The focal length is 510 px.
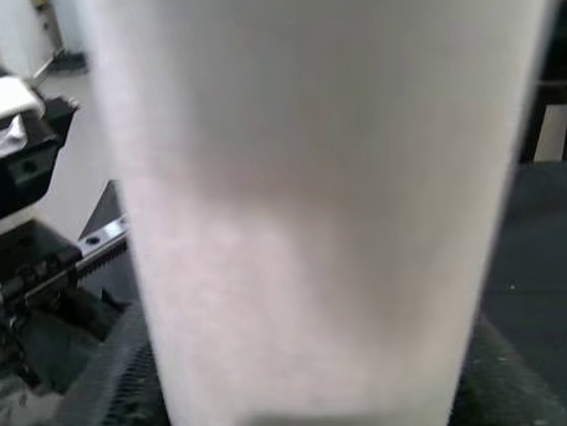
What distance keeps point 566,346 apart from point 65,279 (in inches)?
9.70

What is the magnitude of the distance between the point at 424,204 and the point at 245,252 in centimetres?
2.0

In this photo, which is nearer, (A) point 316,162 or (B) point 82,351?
(A) point 316,162

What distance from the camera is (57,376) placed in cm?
16.1

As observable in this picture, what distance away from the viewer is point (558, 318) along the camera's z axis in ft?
0.933

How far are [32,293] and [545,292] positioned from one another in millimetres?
275

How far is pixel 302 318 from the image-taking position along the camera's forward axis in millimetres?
57

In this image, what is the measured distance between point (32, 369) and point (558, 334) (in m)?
0.257

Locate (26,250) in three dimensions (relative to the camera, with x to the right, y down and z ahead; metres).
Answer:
(-0.091, 0.013, 0.170)

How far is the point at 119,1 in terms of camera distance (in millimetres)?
46

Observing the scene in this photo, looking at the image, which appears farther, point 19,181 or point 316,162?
point 19,181

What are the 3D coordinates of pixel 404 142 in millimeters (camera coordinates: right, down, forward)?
(12, -7, 52)

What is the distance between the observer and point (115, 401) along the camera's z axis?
0.058 meters

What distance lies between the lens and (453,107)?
0.052 meters

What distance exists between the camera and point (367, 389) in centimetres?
6.0

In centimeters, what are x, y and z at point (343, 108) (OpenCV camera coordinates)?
(0.6, -1.0, 5.0)

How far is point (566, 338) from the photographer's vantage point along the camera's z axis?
0.893 ft

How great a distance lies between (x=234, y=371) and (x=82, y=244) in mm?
163

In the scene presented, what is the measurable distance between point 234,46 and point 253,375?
35mm

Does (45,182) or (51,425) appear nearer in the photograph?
(51,425)

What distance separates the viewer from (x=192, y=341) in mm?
56
